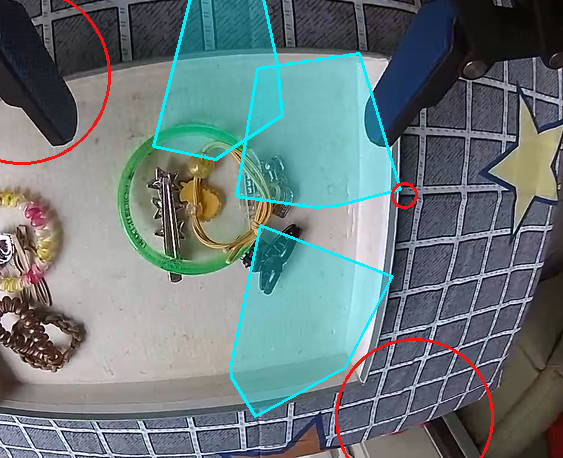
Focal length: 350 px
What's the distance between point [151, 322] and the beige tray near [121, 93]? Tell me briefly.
About 13.9 centimetres apart.
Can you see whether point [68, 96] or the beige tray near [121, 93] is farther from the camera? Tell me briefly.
Looks like the beige tray near [121, 93].
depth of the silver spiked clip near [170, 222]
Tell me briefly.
Around 17.5 centimetres.
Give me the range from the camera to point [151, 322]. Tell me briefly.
Approximately 20.3 centimetres.
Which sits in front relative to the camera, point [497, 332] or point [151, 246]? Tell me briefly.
The nearer one is point [151, 246].
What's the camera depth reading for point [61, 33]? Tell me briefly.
About 13.4 centimetres.
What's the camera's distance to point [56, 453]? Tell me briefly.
Somewhere near 23.6 centimetres.
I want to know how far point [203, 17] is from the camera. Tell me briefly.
Estimated at 15.1 centimetres.
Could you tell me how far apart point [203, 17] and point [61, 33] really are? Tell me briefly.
My estimate is 7.5 centimetres.
